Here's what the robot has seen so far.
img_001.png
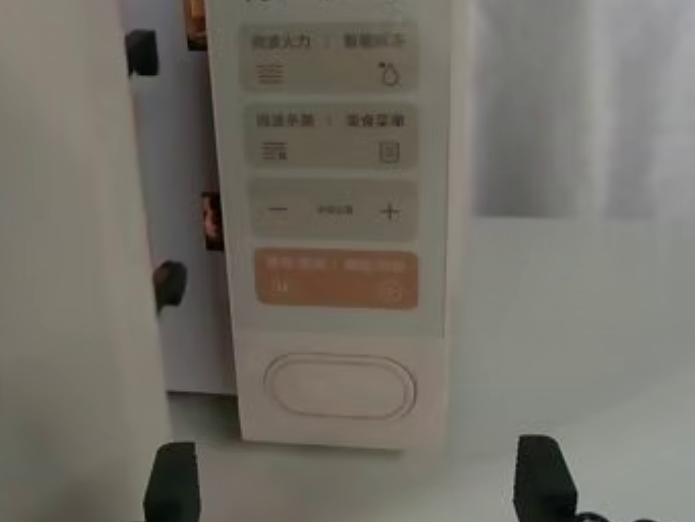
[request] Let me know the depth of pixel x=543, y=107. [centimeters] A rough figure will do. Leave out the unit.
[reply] 63
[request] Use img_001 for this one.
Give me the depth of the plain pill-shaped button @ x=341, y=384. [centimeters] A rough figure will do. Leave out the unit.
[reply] 31
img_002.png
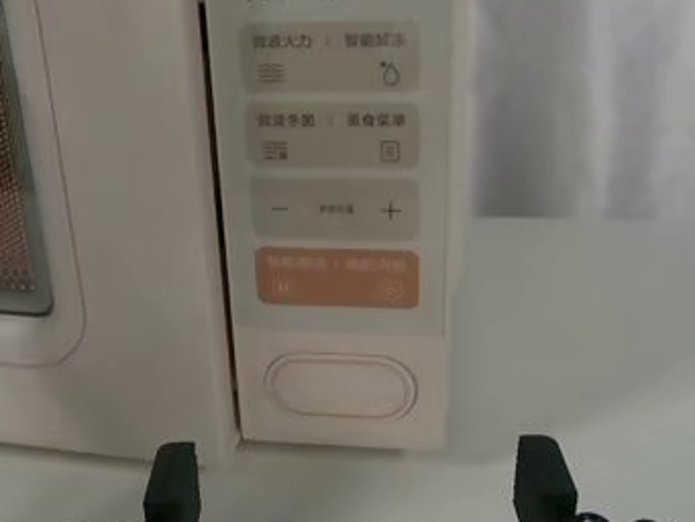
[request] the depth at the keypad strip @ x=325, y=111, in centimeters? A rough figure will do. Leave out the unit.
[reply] 26
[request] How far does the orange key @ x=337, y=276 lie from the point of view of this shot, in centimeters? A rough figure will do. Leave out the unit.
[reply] 29
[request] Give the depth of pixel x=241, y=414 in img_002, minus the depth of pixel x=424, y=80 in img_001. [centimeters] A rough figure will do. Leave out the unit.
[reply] 7
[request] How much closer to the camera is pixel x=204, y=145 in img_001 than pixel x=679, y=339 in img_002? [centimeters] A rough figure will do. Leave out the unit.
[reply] 14
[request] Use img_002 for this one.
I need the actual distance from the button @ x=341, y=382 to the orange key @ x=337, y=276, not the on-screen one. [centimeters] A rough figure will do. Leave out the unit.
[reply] 5
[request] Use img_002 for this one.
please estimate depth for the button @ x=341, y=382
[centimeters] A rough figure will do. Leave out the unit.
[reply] 31
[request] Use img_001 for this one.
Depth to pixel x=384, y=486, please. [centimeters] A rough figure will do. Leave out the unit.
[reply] 32
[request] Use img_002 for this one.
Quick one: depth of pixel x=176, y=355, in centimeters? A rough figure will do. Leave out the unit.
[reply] 31
